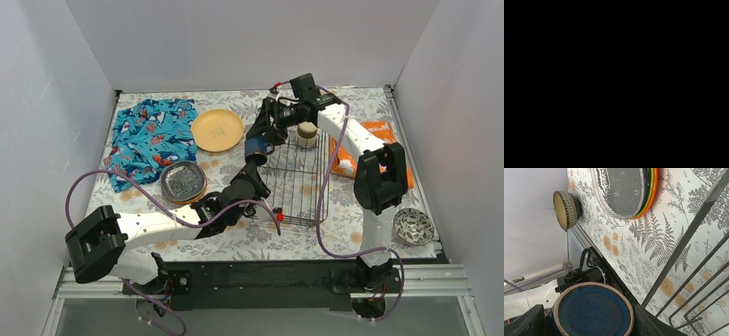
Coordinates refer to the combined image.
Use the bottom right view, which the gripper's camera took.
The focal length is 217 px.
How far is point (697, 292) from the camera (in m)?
0.326
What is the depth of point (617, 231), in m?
0.490
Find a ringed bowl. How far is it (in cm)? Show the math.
Location: (567, 208)
Opposite edges: (564, 192), (572, 226)
Span in the image = sqrt((572 - 564)**2 + (226 - 192)**2) = 35 px
Actual span ~ 9.6 cm
Depth = focal length * actual span / span in the image = 217 * 9.6 / 35 = 59.5 cm
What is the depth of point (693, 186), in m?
0.273
